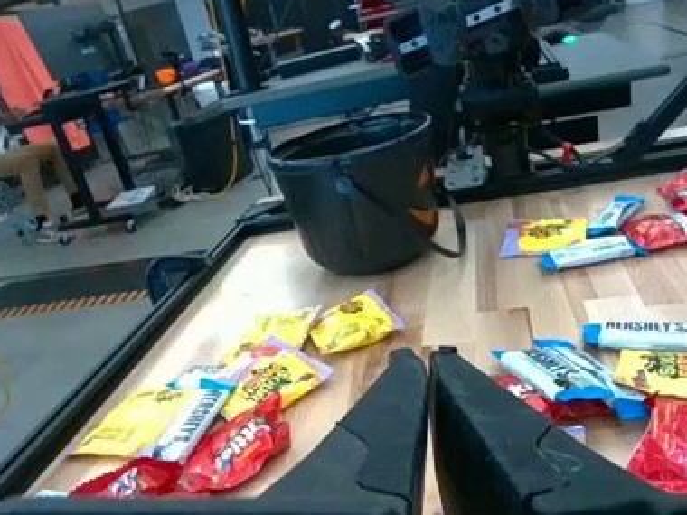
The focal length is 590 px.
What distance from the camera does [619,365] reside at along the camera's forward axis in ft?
1.226

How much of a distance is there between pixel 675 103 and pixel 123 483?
0.664 metres

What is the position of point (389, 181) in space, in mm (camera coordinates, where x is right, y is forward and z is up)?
(44, 554, 71)

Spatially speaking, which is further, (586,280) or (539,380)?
(586,280)

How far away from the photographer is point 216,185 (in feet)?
15.212

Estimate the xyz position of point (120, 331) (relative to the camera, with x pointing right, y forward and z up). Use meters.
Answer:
(-1.022, 2.737, -0.343)

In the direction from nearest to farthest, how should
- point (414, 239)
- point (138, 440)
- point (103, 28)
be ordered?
1. point (138, 440)
2. point (414, 239)
3. point (103, 28)

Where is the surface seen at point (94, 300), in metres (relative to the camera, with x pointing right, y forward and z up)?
(-1.305, 3.147, -0.232)

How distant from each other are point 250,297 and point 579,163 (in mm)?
427

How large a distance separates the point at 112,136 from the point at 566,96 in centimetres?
408.4

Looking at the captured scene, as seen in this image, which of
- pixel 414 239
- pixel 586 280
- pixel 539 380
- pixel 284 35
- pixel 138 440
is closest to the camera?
pixel 539 380

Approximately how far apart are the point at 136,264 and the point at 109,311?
58.3 cm

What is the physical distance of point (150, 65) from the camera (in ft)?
16.171

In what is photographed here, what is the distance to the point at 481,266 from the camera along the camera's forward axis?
0.571 meters

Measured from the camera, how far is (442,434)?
0.289 feet

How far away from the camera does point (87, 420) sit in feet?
1.589

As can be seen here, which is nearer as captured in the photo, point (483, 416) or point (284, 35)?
point (483, 416)

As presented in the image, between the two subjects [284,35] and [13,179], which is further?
[284,35]

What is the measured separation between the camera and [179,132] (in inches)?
174.23

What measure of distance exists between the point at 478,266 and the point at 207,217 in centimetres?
365.2

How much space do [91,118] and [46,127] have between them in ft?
1.231

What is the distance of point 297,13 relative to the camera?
5816mm

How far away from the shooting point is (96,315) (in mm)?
2961
